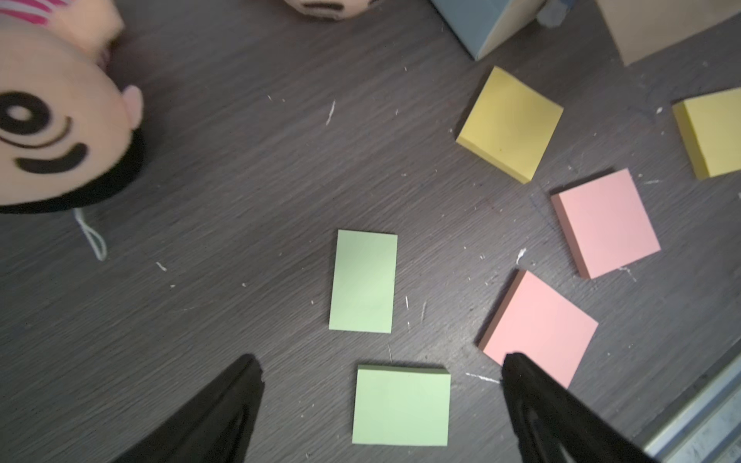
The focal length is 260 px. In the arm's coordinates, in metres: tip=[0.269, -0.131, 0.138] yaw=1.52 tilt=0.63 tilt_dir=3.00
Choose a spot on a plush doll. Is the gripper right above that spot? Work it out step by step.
Plush doll: pixel (70, 143)
Spot straight below the gripper: (366, 313)
Gap right in the image ≈ -0.183 m
Gap up in the image ≈ 0.105 m
Image right, in the arm's axes = (cos(yaw), sin(yaw)) = (cos(1.52), sin(1.52)) = (0.051, 0.999)
Image up, in the arm's axes = (-sin(yaw), cos(yaw)) = (-0.999, 0.051)
Move = gap right × image right + gap up × image up = -0.183 × (0.051, 0.999) + 0.105 × (-0.999, 0.051) = (-0.114, -0.177) m
Target = tip + move = (0.269, -0.131) + (-0.114, -0.177) = (0.155, -0.308) m
Distance to move = √((-0.114)² + (-0.177)²) = 0.211 m
Lined up (within 0.02 m)? 0.211 ≥ 0.02, so no
